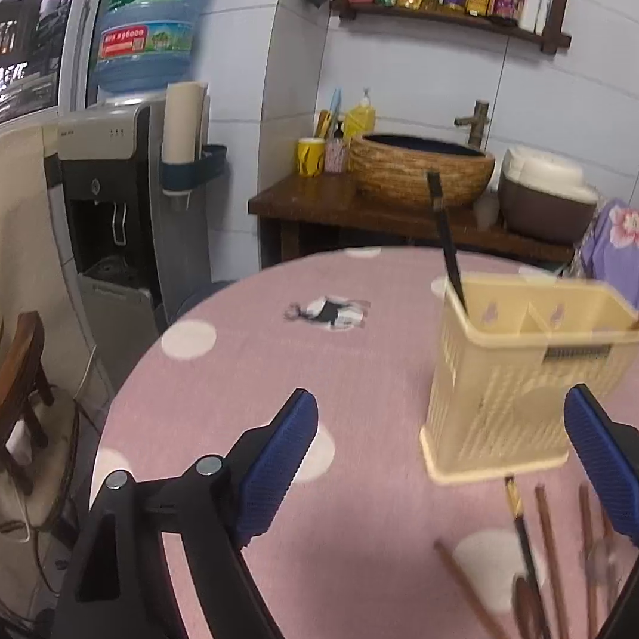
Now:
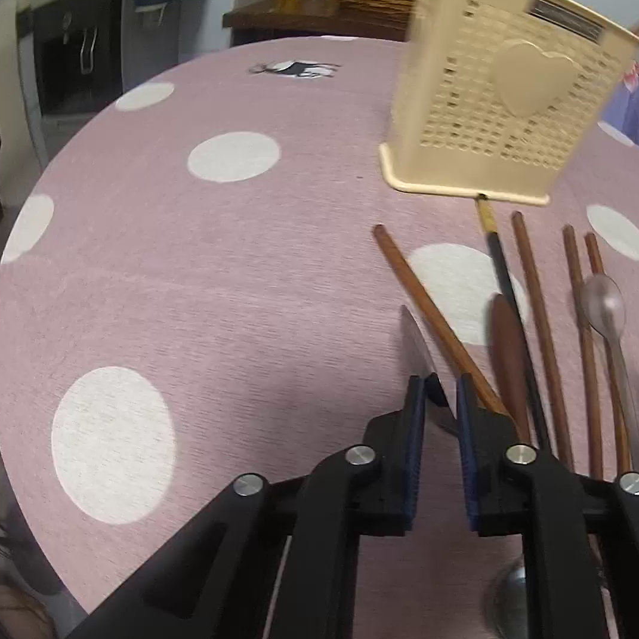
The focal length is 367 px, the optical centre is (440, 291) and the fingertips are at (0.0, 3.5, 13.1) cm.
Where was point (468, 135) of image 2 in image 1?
[496, 441]
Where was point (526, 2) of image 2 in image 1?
[540, 353]
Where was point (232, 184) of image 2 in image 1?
[299, 488]
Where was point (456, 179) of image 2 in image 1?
[488, 467]
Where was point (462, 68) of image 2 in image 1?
[489, 407]
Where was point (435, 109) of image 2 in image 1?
[469, 434]
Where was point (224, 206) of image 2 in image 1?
[295, 518]
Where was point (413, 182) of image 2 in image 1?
[452, 474]
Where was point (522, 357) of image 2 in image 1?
[538, 619]
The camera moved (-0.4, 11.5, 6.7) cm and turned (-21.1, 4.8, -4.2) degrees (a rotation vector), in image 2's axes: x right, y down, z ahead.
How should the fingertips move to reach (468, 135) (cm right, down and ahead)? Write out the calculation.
Same point in image 1: (496, 441)
Lens distortion: too large to triangulate
Depth by eye ≈ 22.0 cm
Right of the camera ≈ 1.8 cm
Down from the camera ≈ -10.0 cm
From the fingertips = (right, down, depth) − fingertips = (1.8, -10.0, 22.0) − (0.0, 3.5, 13.1) = (1.8, -13.5, 8.9) cm
If I closed now, would that point be between the fingertips? no
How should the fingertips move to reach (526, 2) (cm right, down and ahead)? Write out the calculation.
Same point in image 1: (540, 353)
Lens distortion: too large to triangulate
Depth by eye ≈ 14.6 cm
Right of the camera ≈ 4.5 cm
Down from the camera ≈ -15.4 cm
From the fingertips = (right, down, depth) − fingertips = (4.5, -15.4, 14.6) − (0.0, 3.5, 13.1) = (4.5, -18.9, 1.5) cm
If I closed now, would that point be between the fingertips? no
